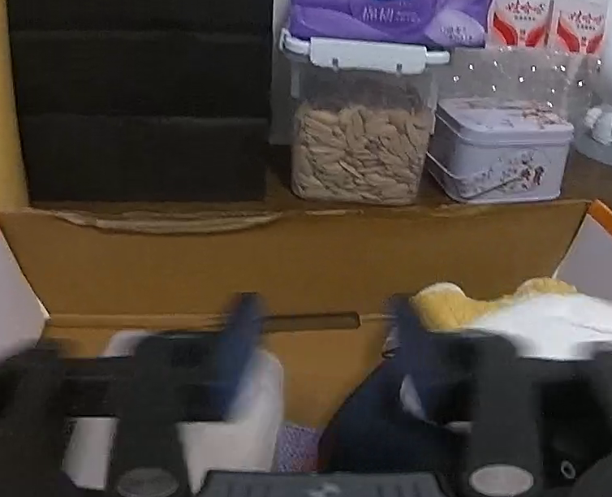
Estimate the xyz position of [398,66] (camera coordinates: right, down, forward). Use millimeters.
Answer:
(61, -119, 384)

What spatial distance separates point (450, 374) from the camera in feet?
0.321

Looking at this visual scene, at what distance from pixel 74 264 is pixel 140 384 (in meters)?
0.227

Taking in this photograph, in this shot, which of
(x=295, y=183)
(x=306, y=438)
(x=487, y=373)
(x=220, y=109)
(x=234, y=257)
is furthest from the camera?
(x=295, y=183)

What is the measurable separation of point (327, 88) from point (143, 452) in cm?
36.6

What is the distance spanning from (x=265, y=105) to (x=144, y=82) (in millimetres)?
88

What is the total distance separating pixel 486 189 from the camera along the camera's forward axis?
1.501ft

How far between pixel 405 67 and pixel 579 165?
10.29 inches

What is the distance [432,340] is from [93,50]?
36.2cm

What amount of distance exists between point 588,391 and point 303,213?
0.220 m

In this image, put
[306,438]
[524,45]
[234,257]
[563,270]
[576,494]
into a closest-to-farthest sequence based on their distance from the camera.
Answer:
[576,494] → [306,438] → [234,257] → [563,270] → [524,45]

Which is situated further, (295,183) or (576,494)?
(295,183)

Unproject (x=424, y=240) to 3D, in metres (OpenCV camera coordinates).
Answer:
(0.061, -0.003, 0.312)

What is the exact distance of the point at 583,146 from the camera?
570 millimetres

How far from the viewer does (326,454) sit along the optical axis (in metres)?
0.233

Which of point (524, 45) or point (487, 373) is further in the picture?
point (524, 45)

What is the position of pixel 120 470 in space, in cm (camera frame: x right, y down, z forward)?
(-2.2, 2.7, 6.6)

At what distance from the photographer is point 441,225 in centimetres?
30.9

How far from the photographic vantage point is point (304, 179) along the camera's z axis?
44.7cm

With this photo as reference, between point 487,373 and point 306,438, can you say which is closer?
point 487,373

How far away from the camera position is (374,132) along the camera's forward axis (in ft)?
1.385

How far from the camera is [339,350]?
31.4 cm

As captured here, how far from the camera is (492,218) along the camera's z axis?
312 millimetres
